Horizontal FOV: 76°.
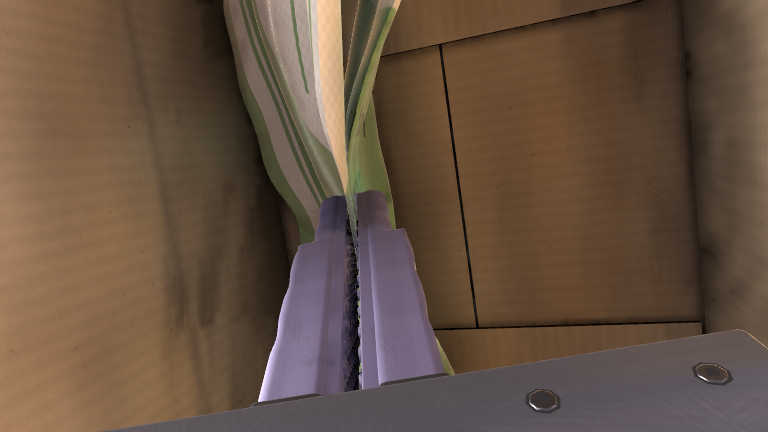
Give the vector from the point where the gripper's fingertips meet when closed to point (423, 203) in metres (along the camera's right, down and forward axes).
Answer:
(0.037, -0.010, 0.116)

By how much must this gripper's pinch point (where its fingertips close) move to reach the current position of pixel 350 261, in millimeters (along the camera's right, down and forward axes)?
(1, 13, -49)

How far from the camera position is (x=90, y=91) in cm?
21.5

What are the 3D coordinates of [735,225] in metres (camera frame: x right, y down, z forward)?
(0.156, 0.004, 0.221)

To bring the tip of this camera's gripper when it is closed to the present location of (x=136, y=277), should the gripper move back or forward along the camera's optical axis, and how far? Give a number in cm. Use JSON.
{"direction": "forward", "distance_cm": 2.0}

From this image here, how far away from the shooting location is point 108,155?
221 millimetres

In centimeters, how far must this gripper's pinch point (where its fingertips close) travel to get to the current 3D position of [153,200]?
10.8

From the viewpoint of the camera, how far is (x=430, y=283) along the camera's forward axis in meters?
0.331

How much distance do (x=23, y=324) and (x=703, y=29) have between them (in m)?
0.312

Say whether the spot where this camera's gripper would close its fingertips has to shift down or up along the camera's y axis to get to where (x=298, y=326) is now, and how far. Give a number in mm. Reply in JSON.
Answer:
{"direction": "down", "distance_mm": 24}

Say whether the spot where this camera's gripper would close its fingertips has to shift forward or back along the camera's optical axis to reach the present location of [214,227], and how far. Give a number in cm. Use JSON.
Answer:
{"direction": "forward", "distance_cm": 7.8}

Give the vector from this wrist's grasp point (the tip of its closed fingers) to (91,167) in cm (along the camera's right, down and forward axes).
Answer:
(-11.3, -2.2, 0.4)

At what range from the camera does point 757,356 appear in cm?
7.1

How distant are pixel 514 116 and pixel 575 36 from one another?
5.4 cm

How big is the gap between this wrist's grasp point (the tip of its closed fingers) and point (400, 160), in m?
0.124

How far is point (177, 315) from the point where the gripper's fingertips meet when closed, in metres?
0.113

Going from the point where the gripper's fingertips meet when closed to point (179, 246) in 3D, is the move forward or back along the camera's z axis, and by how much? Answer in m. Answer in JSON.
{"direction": "forward", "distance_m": 0.050}

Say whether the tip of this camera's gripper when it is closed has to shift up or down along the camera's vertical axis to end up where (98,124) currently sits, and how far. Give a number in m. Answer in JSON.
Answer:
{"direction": "up", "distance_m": 0.042}

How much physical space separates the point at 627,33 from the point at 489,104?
8.2 cm

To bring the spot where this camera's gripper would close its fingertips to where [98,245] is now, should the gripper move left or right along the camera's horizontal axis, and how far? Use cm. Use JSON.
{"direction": "left", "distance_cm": 11.0}
